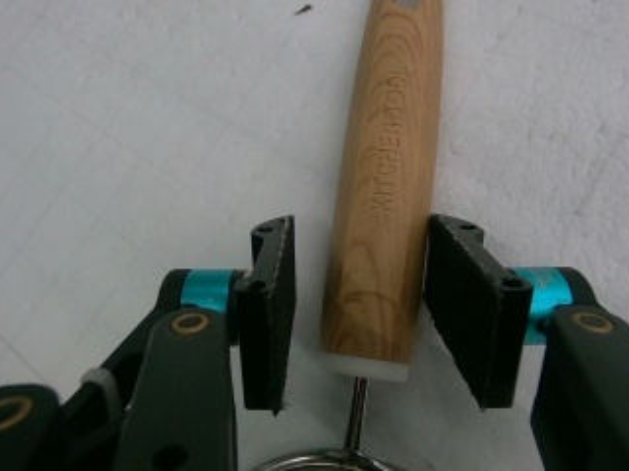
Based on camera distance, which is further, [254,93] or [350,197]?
[254,93]

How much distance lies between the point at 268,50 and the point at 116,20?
2.53 inches

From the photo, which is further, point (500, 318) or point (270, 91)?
point (270, 91)

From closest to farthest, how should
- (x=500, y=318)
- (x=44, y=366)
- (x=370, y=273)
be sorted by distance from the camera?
1. (x=500, y=318)
2. (x=370, y=273)
3. (x=44, y=366)

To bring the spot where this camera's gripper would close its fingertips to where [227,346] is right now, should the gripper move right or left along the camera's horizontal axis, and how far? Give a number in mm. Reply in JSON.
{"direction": "left", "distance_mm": 23}

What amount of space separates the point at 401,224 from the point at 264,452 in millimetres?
69

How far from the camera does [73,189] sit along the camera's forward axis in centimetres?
14.6

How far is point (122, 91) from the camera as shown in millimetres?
151

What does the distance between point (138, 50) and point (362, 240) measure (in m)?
0.113

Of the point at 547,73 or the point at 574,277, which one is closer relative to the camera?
the point at 574,277

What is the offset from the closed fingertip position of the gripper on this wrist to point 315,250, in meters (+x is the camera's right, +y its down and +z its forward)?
(-0.009, -0.002, 0.008)

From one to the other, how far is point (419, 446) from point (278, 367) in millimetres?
52

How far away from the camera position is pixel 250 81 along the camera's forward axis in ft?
0.458

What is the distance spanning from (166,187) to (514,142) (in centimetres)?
10.5

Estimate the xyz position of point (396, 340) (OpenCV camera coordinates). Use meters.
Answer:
(0.019, 0.024, 0.097)

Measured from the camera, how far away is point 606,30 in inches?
4.62

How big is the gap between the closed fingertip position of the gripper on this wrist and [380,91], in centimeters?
4.5

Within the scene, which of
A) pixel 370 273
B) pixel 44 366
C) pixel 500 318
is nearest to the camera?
pixel 500 318

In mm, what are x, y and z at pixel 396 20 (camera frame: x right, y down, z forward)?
(23, -60, 118)

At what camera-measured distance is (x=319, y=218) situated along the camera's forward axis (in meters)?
0.123

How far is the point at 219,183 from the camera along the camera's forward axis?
13.3 centimetres

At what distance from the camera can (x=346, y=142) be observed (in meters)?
0.118

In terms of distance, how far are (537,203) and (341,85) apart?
6.6cm

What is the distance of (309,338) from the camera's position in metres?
0.116

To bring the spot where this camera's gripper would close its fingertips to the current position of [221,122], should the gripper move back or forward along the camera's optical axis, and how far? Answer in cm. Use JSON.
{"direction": "forward", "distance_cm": 2.6}

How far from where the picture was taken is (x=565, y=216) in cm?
10.9

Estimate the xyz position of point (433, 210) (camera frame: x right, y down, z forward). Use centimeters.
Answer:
(3.3, -0.7, 11.7)
